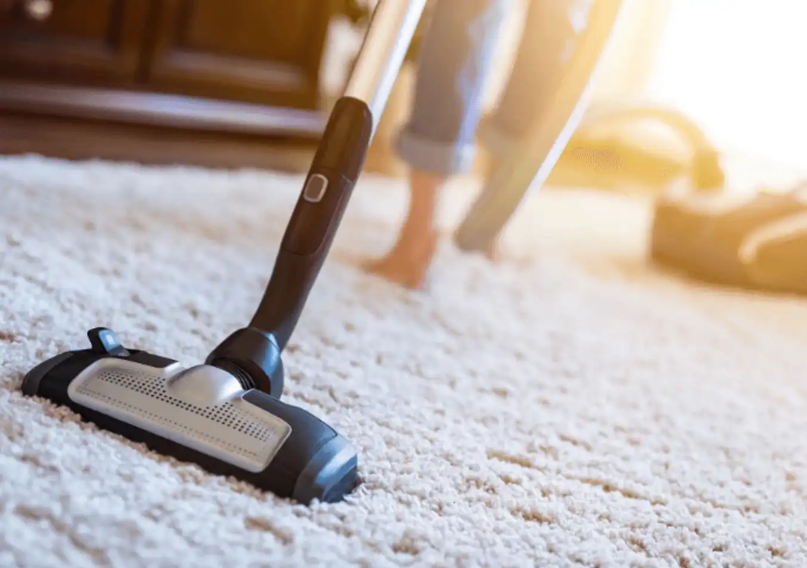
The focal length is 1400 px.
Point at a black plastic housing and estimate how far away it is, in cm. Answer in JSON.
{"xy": [282, 478], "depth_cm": 103.1}
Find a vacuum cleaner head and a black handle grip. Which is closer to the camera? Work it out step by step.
Vacuum cleaner head: at (199, 417), depth: about 105.1 cm
Black handle grip: at (314, 218), depth: about 117.0 cm
Compare the depths: 105.1 < 117.0
Answer: vacuum cleaner head
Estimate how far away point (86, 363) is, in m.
1.107
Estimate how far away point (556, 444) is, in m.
1.264
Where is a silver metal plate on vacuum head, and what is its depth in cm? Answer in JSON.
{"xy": [180, 412], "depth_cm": 105.4}
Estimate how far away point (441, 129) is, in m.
1.649
